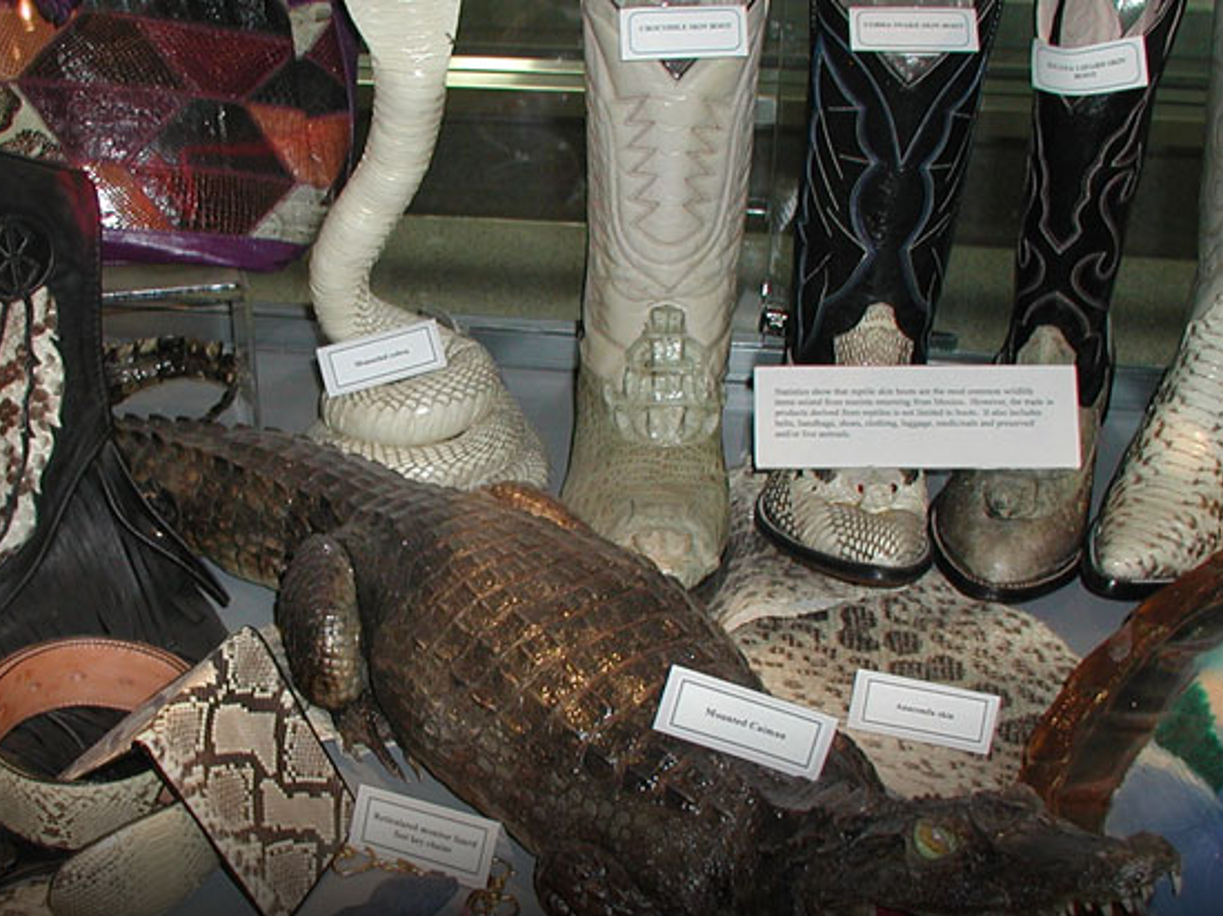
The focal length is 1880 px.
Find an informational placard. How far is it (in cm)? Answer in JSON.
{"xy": [915, 416], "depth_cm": 143.7}
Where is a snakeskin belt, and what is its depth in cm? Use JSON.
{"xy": [190, 781], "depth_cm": 115.1}
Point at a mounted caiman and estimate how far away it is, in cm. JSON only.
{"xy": [581, 739], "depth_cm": 114.2}
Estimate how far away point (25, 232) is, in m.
1.316
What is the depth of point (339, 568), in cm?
131.0
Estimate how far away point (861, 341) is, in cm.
151.1
